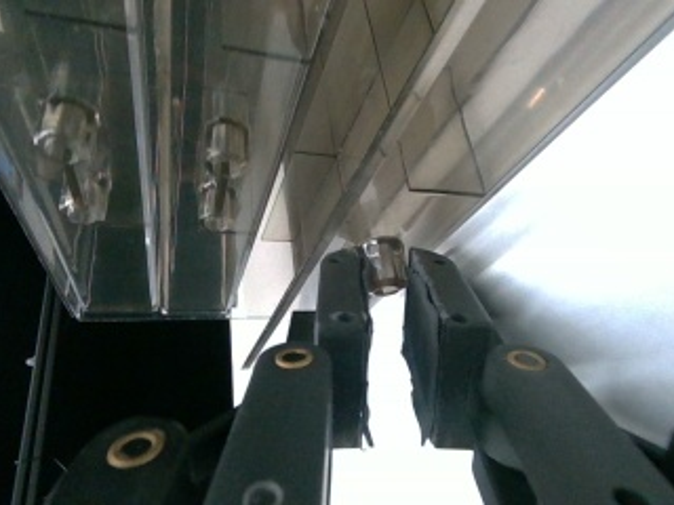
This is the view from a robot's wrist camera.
| front-most of pixel column 632, row 190, pixel column 95, row 388 | Pixel column 632, row 190 |
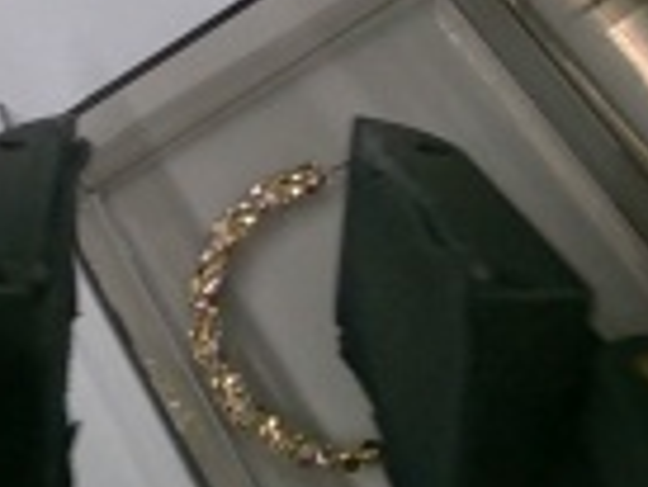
| front-most of pixel column 158, row 148, pixel column 366, row 186 | Pixel column 366, row 186 |
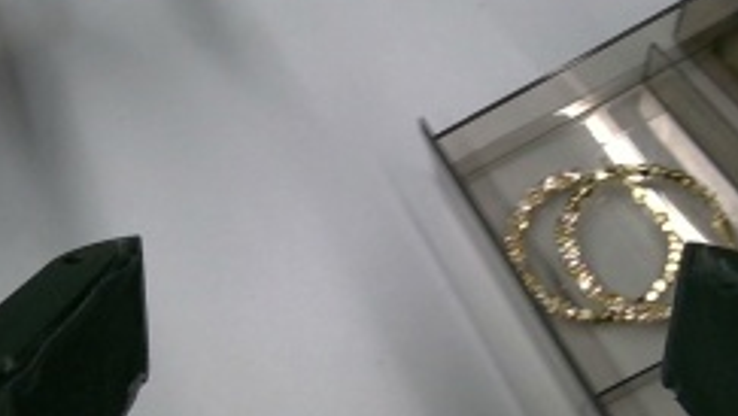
| front-most of pixel column 92, row 92, pixel column 645, row 141 | Pixel column 645, row 141 |
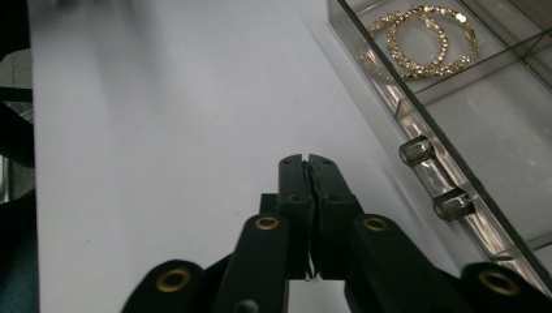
| front-most of pixel column 184, row 13, pixel column 177, row 138 | Pixel column 177, row 138 |
